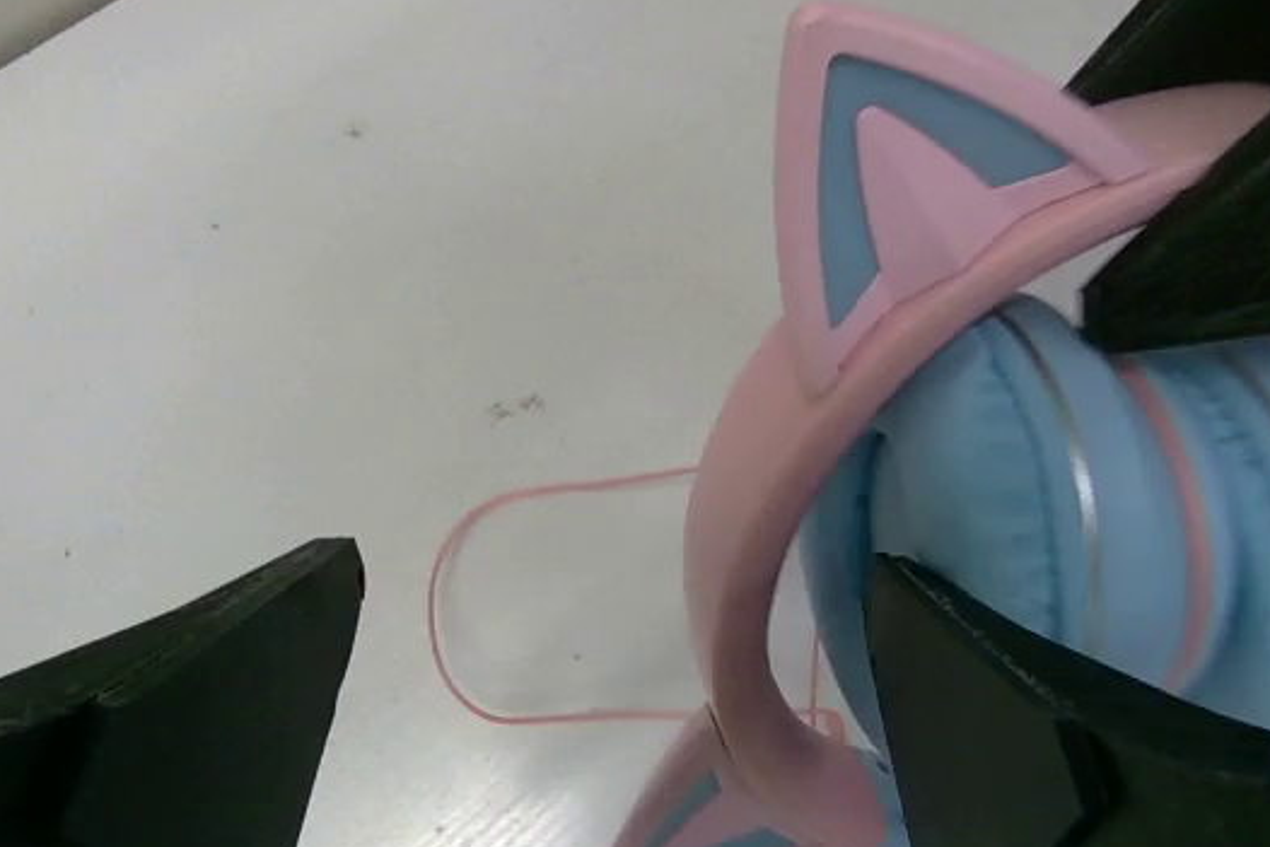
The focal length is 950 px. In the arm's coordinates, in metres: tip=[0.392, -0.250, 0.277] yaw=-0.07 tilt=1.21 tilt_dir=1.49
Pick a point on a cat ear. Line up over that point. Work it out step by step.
Cat ear: at (921, 141)
Where the gripper would land: (615, 707)
Error right in the image ≈ 0.040 m
Error up in the image ≈ 0.044 m
Image right, in the arm's axes = (cos(yaw), sin(yaw)) = (cos(-0.07), sin(-0.07)) = (0.998, -0.070)
Image up, in the arm's axes = (-sin(yaw), cos(yaw)) = (0.070, 0.998)
Move = error right * image right + error up * image up = 0.040 * (0.998, -0.070) + 0.044 * (0.070, 0.998) = (0.043, 0.041) m
Goal = tip + move = (0.392, -0.250) + (0.043, 0.041) = (0.435, -0.209) m
Length of the move = sqrt(0.043^2 + 0.041^2) = 0.059 m
Lined up to begin with (within 0.02 m)? 0.059 >= 0.02, so no
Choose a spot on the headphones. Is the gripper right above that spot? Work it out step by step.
Headphones: at (1189, 515)
Where the gripper would land: (615, 707)
Error right in the image ≈ 0.082 m
Error up in the image ≈ 0.004 m
Image right, in the arm's axes = (cos(yaw), sin(yaw)) = (cos(-0.07), sin(-0.07)) = (0.998, -0.070)
Image up, in the arm's axes = (-sin(yaw), cos(yaw)) = (0.070, 0.998)
Move = error right * image right + error up * image up = 0.082 * (0.998, -0.070) + 0.004 * (0.070, 0.998) = (0.082, -0.002) m
Goal = tip + move = (0.392, -0.250) + (0.082, -0.002) = (0.474, -0.252) m
Length of the move = sqrt(0.082^2 + (-0.002)^2) = 0.082 m
Lined up (within 0.02 m)? 0.082 >= 0.02, so no
